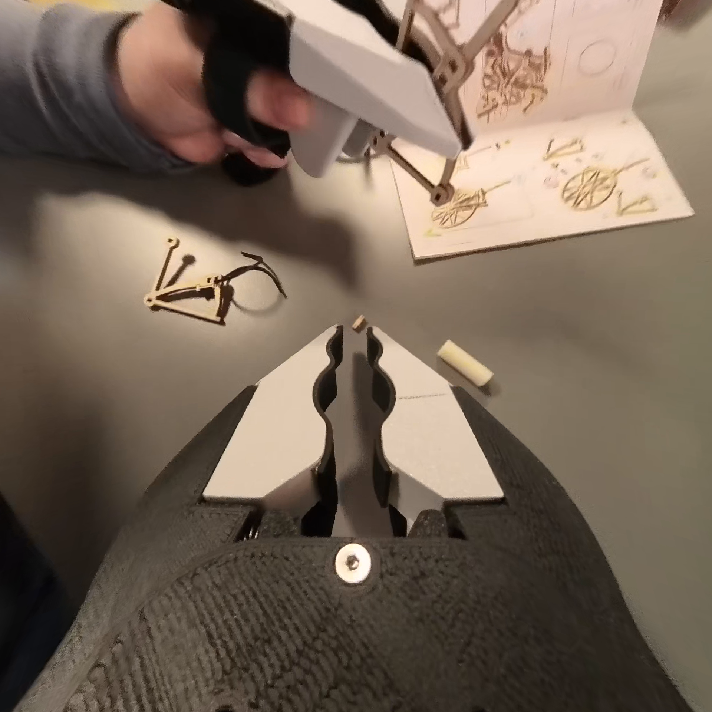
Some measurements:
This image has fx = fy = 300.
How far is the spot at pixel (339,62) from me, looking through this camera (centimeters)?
Somewhere near 9.4 centimetres.
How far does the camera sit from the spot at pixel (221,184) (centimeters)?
The spot at pixel (221,184) sits about 20.4 centimetres away.
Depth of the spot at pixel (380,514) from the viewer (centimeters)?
13.9 centimetres.
